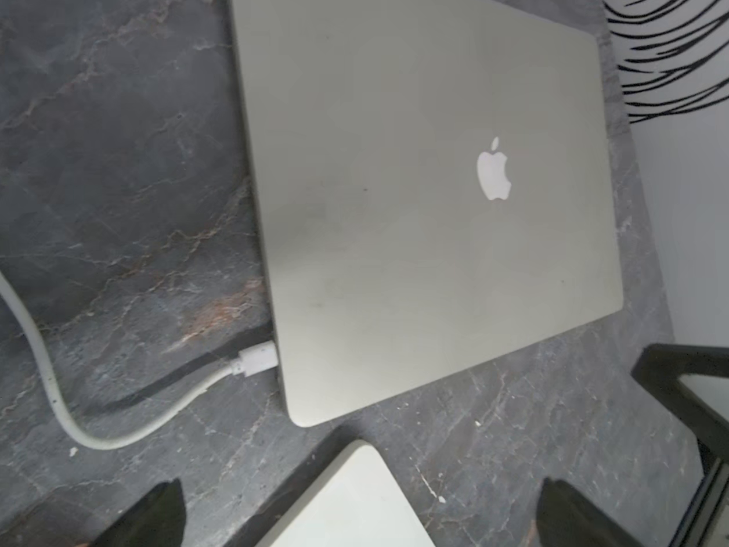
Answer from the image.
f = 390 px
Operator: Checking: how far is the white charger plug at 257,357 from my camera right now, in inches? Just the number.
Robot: 6.5
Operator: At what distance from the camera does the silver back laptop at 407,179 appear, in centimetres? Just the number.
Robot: 21.2
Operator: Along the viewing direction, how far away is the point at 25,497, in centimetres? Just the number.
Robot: 13.1
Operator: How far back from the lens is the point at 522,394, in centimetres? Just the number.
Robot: 27.8
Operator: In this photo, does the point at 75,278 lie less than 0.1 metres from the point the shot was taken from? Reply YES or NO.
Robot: NO
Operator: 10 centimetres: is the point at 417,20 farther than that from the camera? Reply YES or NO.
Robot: YES
